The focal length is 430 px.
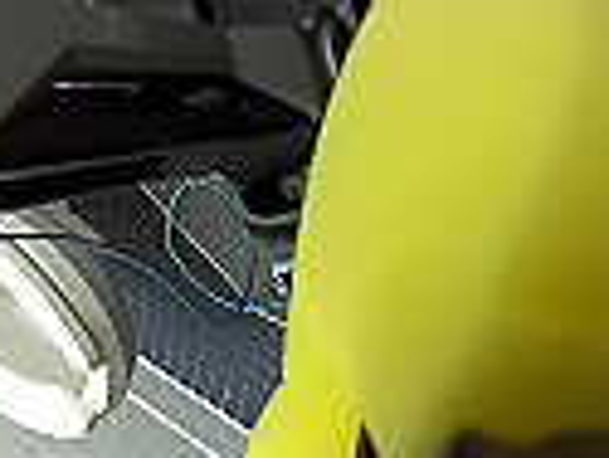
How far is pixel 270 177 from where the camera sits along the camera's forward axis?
47.7 cm

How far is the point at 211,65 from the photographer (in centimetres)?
27.2

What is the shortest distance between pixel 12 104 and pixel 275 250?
1.209 feet

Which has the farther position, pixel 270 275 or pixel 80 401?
pixel 80 401

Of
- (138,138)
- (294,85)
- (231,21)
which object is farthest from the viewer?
(231,21)

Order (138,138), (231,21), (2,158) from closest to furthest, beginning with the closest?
(2,158) < (138,138) < (231,21)

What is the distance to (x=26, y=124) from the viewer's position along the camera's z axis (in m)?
0.184

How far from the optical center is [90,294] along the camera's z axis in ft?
2.091

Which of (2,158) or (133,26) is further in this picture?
(133,26)

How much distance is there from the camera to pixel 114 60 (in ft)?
0.719

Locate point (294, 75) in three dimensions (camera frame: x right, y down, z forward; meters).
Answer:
(-0.007, -0.119, 0.333)

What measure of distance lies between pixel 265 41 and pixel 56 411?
714mm

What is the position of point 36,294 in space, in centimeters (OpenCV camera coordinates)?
(-37.7, 9.3, 62.6)

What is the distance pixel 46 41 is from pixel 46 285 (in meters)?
0.528

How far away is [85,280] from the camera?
2.104ft

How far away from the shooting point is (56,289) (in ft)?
2.059

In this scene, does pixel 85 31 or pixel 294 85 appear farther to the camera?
pixel 294 85

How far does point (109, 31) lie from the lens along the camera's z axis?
22.0 cm

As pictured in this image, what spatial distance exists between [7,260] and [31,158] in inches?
21.28

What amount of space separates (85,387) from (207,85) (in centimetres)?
59.8

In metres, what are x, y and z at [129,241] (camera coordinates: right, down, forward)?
(-0.327, 0.023, 0.824)

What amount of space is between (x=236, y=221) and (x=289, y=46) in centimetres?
26.0

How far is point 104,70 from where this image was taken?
0.217 meters
